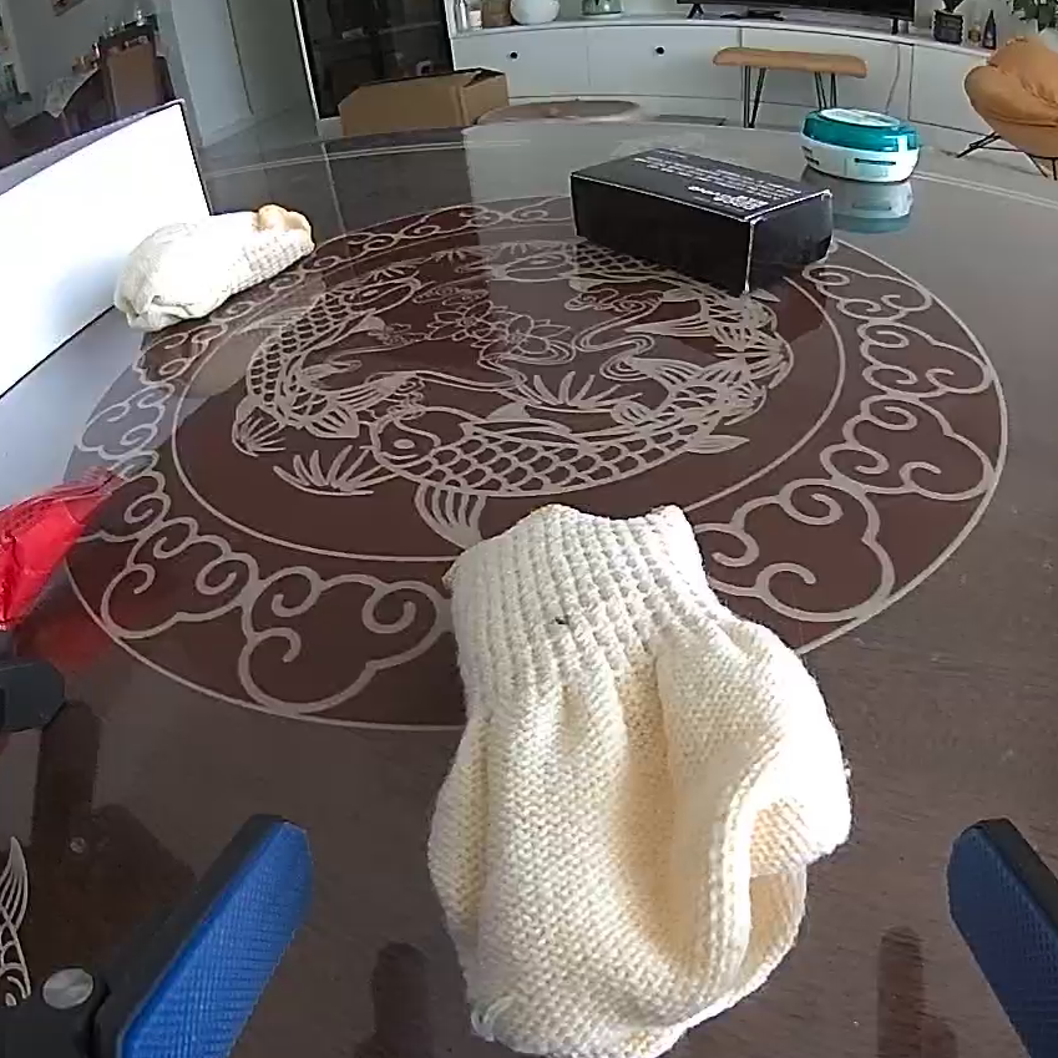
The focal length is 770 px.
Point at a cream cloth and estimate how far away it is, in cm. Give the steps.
Pixel: (642, 795)
Edge pixels: (443, 785), (846, 789)
Apparent span = √((846 − 443)² + (789 − 785)²) = 403 px
Physical span ≈ 5.8 cm
Depth = focal length × physical span / apparent span = 770 × 5.8 / 403 = 11.1 cm
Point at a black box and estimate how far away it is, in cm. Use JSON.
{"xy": [738, 227], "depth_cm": 26.1}
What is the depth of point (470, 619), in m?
0.14
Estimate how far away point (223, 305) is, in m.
0.33
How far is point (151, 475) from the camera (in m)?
0.23
